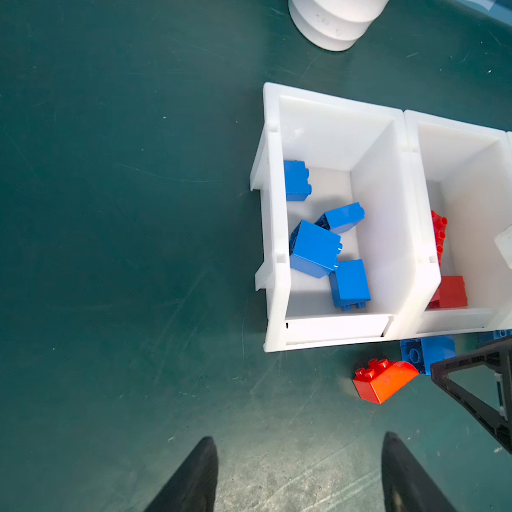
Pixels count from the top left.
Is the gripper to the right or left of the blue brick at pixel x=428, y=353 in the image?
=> left
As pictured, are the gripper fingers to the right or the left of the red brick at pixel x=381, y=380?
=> left
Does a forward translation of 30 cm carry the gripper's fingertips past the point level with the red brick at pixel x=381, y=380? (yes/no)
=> Yes.
